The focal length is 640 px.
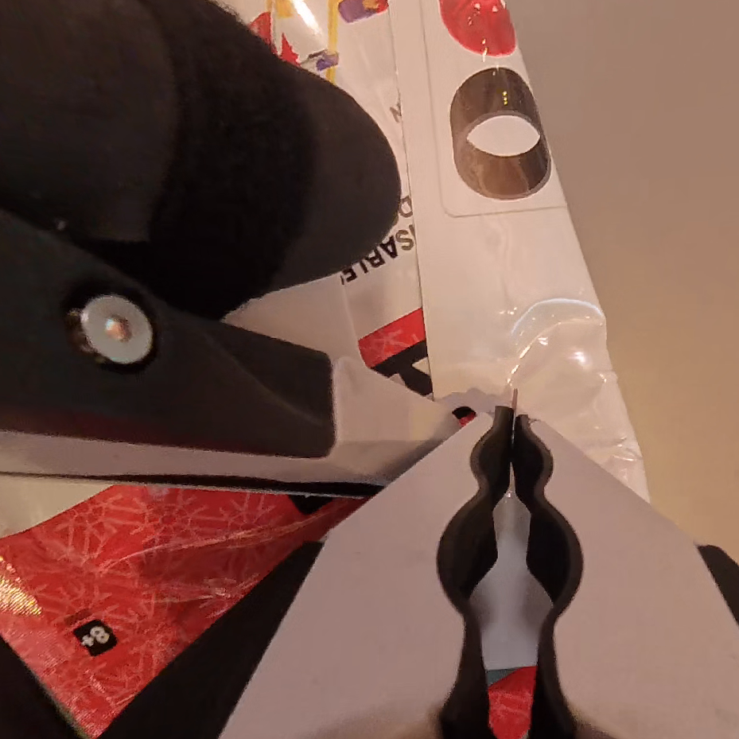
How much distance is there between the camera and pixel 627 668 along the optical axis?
65mm

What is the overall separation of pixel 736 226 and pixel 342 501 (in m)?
0.116

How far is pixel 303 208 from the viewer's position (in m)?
0.085

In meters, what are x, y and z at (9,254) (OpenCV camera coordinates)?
(-0.025, -0.007, 0.057)

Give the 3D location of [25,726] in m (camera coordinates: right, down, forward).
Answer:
(-0.076, 0.083, 0.154)

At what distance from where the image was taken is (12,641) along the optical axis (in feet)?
0.522

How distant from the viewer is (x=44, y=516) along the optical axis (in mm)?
160

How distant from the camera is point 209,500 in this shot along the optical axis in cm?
15.7

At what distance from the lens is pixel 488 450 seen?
117 millimetres

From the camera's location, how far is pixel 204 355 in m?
0.070

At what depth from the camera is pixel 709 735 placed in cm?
5.6

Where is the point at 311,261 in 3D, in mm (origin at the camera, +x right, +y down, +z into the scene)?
(-6, -13, 93)

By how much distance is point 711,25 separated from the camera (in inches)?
5.87
